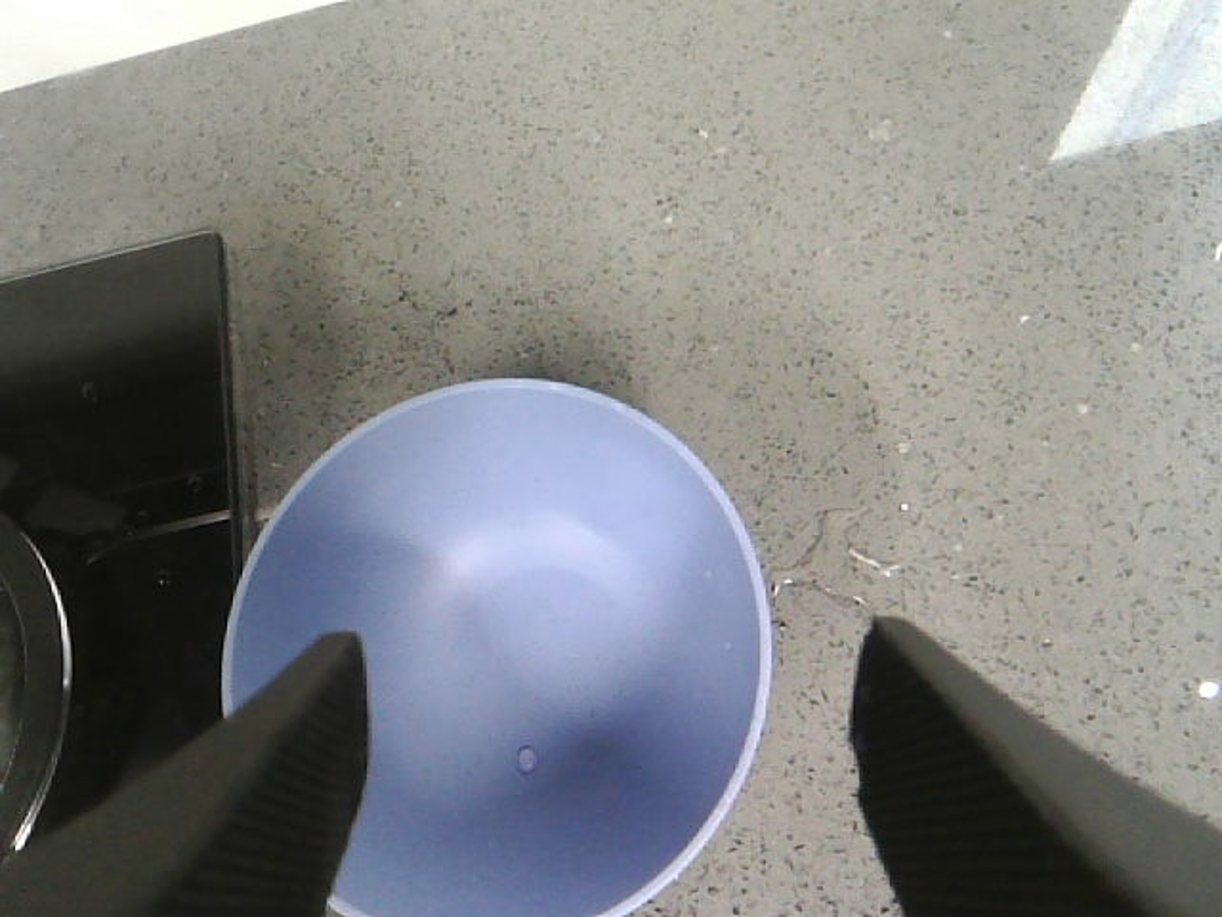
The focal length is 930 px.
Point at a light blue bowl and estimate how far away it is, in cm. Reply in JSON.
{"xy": [541, 568], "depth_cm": 32.0}
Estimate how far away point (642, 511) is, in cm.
31.4
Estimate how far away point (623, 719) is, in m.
0.299
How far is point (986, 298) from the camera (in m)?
0.340
